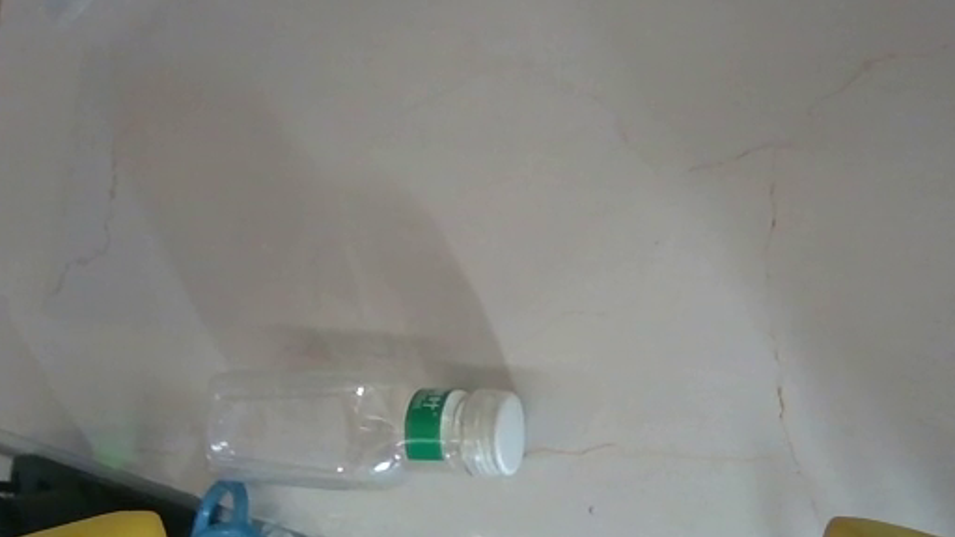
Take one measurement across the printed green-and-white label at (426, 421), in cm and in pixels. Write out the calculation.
Physical span ≈ 3.3 cm
Edge pixels: (421, 459), (431, 389)
Span in the image = √((431 − 421)² + (459 − 389)²) = 71 px
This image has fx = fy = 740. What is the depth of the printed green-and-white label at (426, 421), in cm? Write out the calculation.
Distance = focal length × physical span / span in the image = 740 × 3.3 / 71 = 34.4 cm
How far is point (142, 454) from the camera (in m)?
0.496
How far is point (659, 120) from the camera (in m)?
0.346
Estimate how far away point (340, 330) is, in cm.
42.3
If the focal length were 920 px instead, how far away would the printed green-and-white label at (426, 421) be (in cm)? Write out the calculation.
Distance = focal length × physical span / span in the image = 920 × 3.3 / 71 = 42.8 cm
